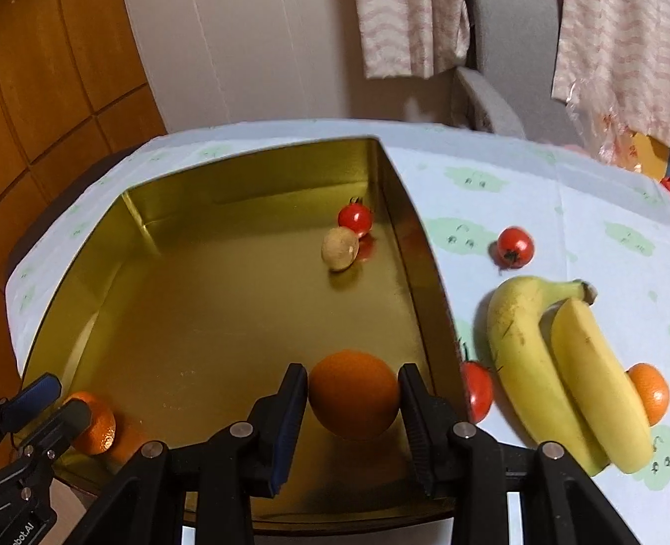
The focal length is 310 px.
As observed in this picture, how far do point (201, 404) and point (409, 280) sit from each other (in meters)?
0.154

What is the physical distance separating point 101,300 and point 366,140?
289mm

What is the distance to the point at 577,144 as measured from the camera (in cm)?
47.7

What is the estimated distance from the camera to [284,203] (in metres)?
0.285

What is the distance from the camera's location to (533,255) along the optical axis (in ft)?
0.616

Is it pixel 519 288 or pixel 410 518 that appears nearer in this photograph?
pixel 410 518

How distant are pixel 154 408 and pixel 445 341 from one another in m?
0.176

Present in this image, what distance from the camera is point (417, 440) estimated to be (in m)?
0.079

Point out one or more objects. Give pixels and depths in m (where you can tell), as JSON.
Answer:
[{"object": "cherry tomato", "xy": [356, 219], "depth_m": 0.219}, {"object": "small mandarin", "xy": [649, 393]}, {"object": "grey chair", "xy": [512, 72], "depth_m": 0.620}, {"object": "small brown fruit", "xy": [339, 255], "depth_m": 0.201}]

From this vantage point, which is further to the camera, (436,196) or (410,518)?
(436,196)

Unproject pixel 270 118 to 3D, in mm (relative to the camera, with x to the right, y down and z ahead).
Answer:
(-296, -700, 1236)

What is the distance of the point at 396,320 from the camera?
18.0cm

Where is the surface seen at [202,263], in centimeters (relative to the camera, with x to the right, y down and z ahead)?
(-11.3, -0.8, 24.2)

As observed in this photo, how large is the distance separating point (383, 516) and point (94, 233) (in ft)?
1.044

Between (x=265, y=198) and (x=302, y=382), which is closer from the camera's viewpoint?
(x=302, y=382)

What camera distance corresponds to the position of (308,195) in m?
0.289

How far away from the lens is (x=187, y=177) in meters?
0.272

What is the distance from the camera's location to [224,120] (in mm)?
1288
